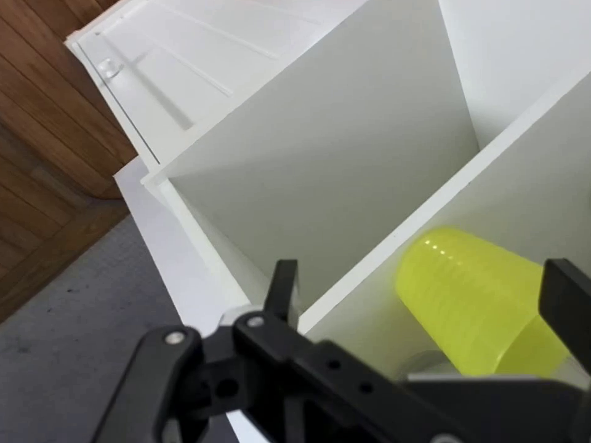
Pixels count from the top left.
Estimate the distance between the camera and point (527, 59).
A. 123 mm
B. 436 mm
C. 232 mm
B. 436 mm
please estimate depth for point (263, 36)
A. 567 mm
B. 953 mm
A. 567 mm
How far away does point (583, 33) sit from the point where this was shot?
A. 597 mm
B. 990 mm
C. 360 mm
C. 360 mm
